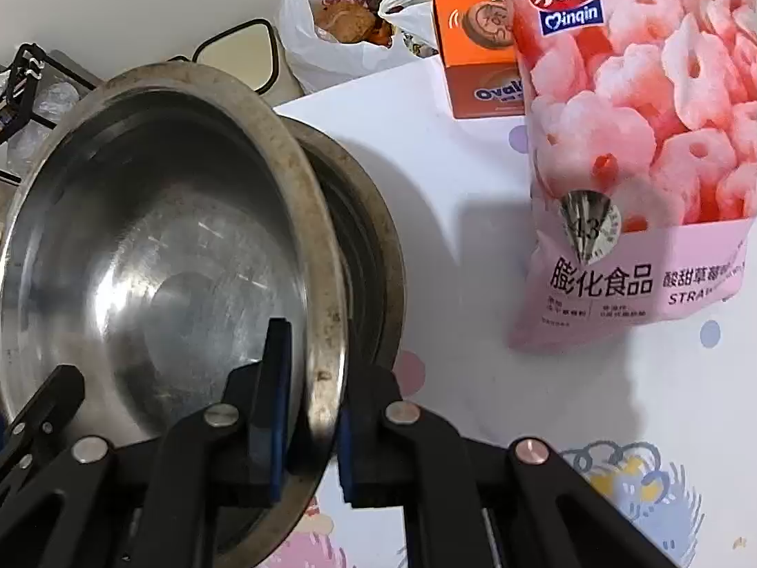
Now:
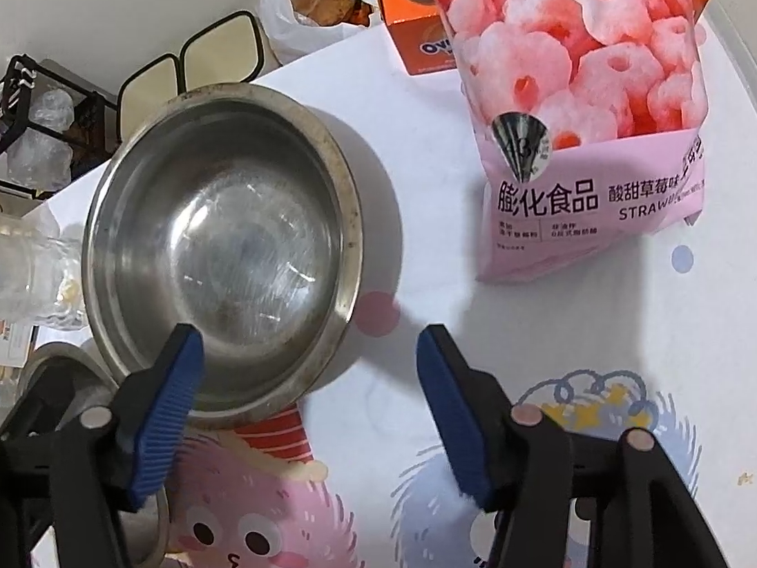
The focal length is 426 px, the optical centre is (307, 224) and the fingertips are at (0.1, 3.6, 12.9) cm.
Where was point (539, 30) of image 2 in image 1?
[628, 105]
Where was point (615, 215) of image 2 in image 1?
[665, 300]
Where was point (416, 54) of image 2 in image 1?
[468, 99]
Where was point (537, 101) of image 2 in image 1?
[614, 181]
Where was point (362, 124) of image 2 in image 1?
[402, 168]
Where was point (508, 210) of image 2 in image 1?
[562, 288]
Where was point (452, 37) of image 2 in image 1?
[526, 94]
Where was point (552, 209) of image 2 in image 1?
[607, 291]
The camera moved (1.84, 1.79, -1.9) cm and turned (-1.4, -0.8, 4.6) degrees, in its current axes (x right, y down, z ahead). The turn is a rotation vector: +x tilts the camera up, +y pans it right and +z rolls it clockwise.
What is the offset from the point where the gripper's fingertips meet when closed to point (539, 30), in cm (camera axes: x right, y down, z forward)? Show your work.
In image 1: (628, 105)
Lens distortion: too large to triangulate
Estimated depth ≈ 11.3 cm
Right of the camera ≈ 7.6 cm
Down from the camera ≈ -6.3 cm
Offset = (right, down, depth) - fingertips = (7.6, -6.3, 11.3) - (0.1, 3.6, 12.9) = (7.5, -9.9, -1.6) cm
Would closing now pinch that exact spot? no
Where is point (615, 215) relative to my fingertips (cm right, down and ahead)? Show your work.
In image 1: (665, 300)
Lens distortion: too large to triangulate
Estimated depth ≈ 13.2 cm
Right of the camera ≈ 11.9 cm
Down from the camera ≈ -0.3 cm
Offset = (right, down, depth) - fingertips = (11.9, -0.3, 13.2) - (0.1, 3.6, 12.9) = (11.8, -3.9, 0.3) cm
Would closing now pinch that exact spot? no
